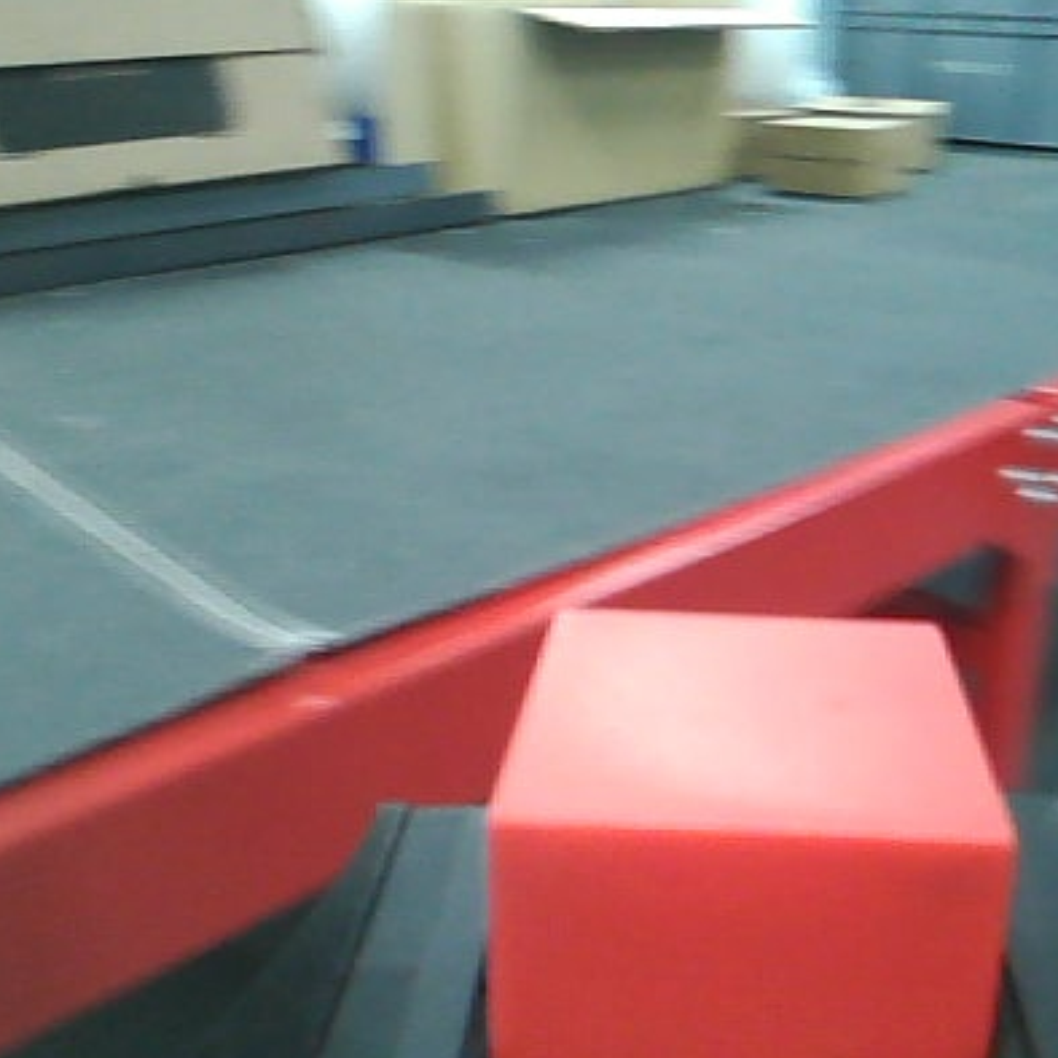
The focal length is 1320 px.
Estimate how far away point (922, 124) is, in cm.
186.8
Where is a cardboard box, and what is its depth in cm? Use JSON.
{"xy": [554, 95], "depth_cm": 165.1}
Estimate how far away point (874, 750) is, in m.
0.10
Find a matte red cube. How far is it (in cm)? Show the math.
Pixel: (758, 852)
Edges: (492, 914), (1005, 914)
Size in the image = 1005 − 492 = 513 px
Real size ≈ 3.5 cm
Distance from the camera = focal length × real size ÷ size in the image = 1320 × 3.5 ÷ 513 = 9.0 cm
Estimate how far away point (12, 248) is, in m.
1.29
